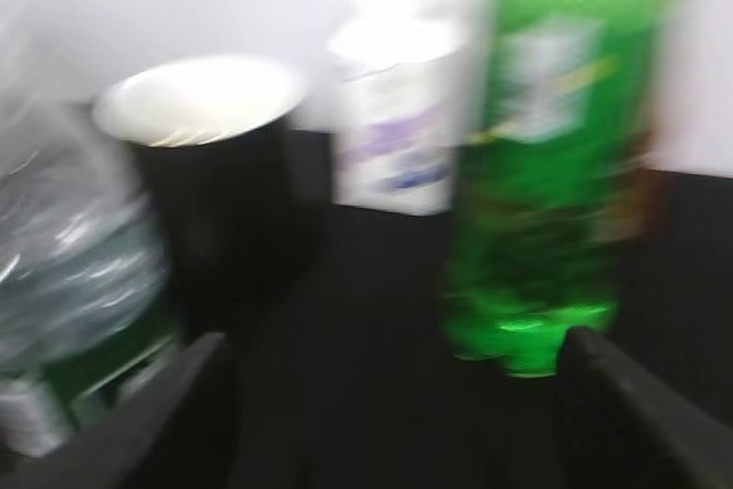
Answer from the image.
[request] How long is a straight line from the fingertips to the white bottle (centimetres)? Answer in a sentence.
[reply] The gap from the gripper tips to the white bottle is around 24.9 cm.
